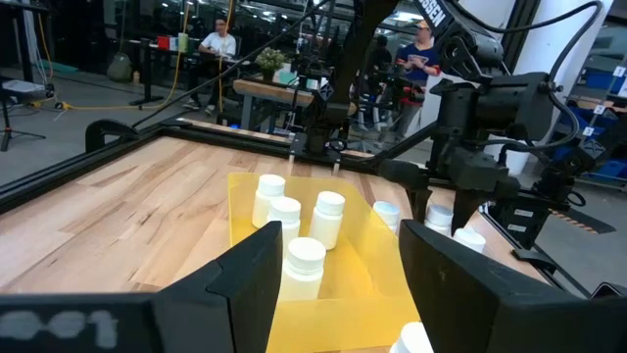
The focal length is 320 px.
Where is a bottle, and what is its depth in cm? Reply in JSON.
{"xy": [329, 205], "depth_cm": 40.4}
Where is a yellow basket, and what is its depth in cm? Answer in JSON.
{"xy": [356, 318], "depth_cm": 26.4}
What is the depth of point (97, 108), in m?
3.305
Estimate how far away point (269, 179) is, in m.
0.432
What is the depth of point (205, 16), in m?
3.577
